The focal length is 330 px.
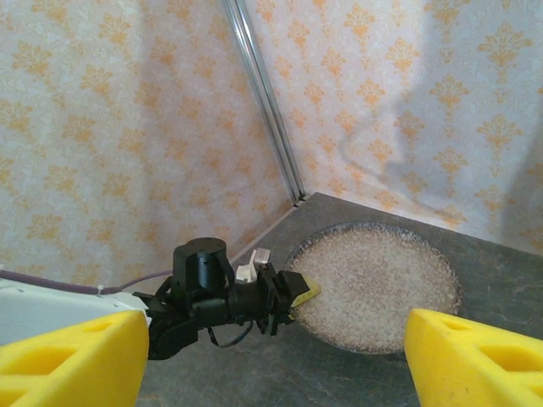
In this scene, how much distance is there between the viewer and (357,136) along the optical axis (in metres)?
0.697

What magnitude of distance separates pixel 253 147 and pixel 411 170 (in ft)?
1.250

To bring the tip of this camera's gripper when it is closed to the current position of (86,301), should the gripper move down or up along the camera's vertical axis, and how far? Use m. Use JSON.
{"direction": "down", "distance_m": 0.069}

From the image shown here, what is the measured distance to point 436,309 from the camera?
18.04 inches

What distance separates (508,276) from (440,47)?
15.00 inches

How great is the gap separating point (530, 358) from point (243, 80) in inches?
30.81

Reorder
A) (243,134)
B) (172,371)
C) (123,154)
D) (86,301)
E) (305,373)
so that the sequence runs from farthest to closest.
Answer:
1. (243,134)
2. (123,154)
3. (172,371)
4. (305,373)
5. (86,301)

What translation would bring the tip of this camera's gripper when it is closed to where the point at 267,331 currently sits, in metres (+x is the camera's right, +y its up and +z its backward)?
(-0.011, -0.162, -0.406)

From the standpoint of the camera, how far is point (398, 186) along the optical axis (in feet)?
2.281

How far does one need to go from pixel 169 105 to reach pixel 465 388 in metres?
0.700

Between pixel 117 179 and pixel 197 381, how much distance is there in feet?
1.313

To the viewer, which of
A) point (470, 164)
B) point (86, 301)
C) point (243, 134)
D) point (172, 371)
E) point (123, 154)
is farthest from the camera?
point (243, 134)

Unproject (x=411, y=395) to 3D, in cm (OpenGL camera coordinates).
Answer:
(18.4, -26.4, -44.4)

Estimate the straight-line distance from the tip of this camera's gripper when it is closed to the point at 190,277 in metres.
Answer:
0.351

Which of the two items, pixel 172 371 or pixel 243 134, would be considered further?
pixel 243 134

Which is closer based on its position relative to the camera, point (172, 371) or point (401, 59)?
point (401, 59)

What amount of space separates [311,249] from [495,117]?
13.83 inches

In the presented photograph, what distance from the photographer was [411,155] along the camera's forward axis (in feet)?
2.057

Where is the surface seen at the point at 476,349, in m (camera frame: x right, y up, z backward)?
(0.042, -0.031, -0.068)

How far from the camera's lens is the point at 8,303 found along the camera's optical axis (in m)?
0.286

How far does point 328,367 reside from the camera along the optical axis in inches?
20.10

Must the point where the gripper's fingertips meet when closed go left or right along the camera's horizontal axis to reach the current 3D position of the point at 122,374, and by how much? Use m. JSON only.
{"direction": "left", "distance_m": 0.037}

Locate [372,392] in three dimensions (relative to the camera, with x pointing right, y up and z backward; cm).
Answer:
(13.6, -26.9, -46.2)

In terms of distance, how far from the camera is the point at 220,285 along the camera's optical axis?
445 millimetres

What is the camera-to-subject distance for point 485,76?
0.461 m

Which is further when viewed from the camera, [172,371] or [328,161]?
[328,161]

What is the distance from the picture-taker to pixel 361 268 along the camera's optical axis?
0.554 metres
